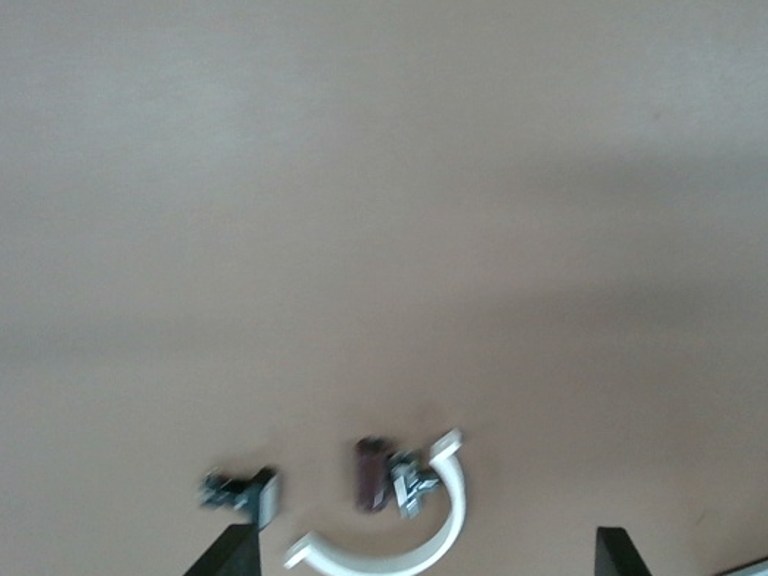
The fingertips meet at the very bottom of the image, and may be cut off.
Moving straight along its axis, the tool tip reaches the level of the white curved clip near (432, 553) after 0.352 meters.
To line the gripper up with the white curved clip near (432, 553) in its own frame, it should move 0.019 meters to the left and 0.165 meters down.
